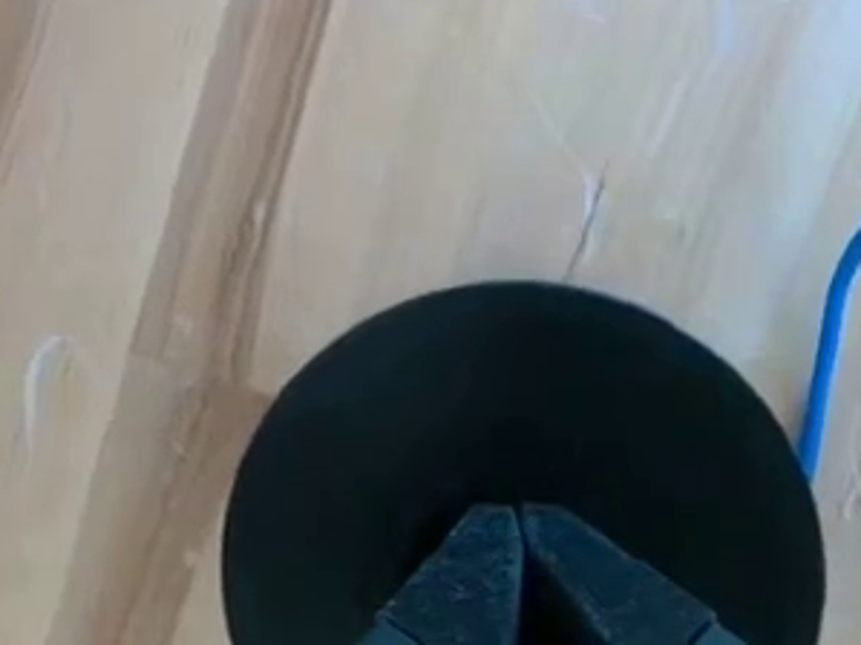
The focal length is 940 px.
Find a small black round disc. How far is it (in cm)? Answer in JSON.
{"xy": [516, 390], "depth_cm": 12.1}
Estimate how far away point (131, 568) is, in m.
0.140
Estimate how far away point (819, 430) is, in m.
0.128
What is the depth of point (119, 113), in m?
0.134
